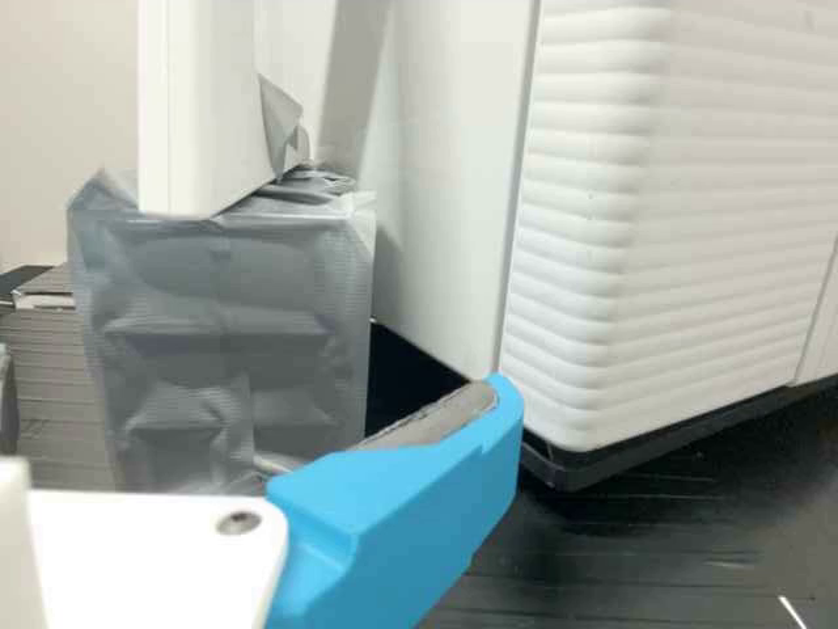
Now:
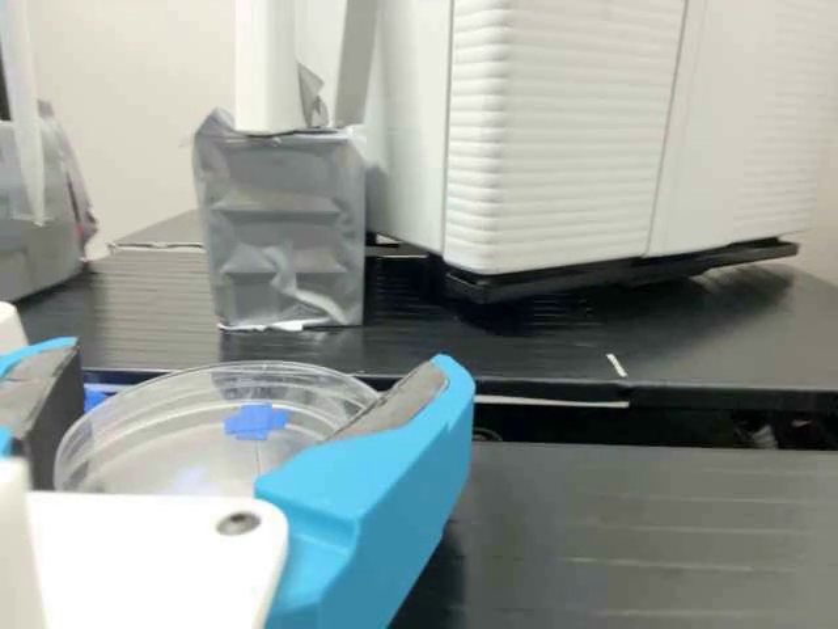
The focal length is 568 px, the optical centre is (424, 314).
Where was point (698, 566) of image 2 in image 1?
out of view
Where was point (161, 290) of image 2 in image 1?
[56, 401]
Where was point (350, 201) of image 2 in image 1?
[346, 318]
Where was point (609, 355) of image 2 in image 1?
[782, 598]
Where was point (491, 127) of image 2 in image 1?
[605, 220]
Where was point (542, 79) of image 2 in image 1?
[701, 135]
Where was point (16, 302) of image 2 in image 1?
out of view
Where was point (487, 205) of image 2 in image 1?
[586, 346]
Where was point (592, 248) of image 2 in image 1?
[729, 389]
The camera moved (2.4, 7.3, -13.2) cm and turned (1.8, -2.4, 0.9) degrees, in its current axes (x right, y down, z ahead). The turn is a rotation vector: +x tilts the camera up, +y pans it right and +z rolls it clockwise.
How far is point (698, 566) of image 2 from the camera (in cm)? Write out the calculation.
In image 1: out of view, so can't triangulate
Estimated depth ~ 15.1 cm
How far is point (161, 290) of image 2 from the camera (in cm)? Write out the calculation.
In image 1: (56, 401)
Lens distortion: small
Without the rotation = (56, 401) rotated by (-1.8, 2.4, -0.9) degrees = (89, 422)
Shift in y = 422 - 290 = 132 px
Pixels from centre = 422 - 314 = 108 px
Depth = (focal length * move down - pixels from centre * move ahead) / shift = (568 * 7.3 - 108 * (-13.2)) / 132 = (4146.4 - (-1425.6)) / 132 = 5572 / 132 = 42.2 cm
